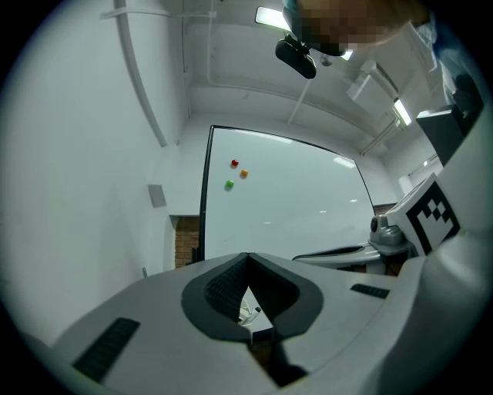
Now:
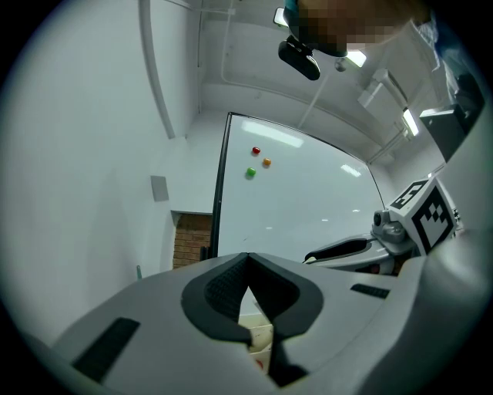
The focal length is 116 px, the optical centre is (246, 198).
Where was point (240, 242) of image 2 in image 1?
[222, 243]
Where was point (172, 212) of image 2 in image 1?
[170, 216]
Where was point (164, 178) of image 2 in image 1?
[160, 186]
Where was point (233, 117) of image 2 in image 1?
[215, 130]
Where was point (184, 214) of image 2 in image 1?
[182, 218]
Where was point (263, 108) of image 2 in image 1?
[251, 107]
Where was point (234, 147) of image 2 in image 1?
[216, 161]
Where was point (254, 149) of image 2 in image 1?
[233, 161]
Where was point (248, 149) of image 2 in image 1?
[228, 161]
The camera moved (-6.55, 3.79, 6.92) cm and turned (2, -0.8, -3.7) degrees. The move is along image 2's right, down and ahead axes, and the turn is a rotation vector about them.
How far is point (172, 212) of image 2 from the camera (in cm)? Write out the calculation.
In image 1: (170, 216)
Lens distortion: too large to triangulate
Depth by eye ≈ 91.5 cm
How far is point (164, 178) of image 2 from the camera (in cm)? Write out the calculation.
In image 1: (160, 186)
Lens distortion: too large to triangulate
Depth by eye ≈ 80.5 cm
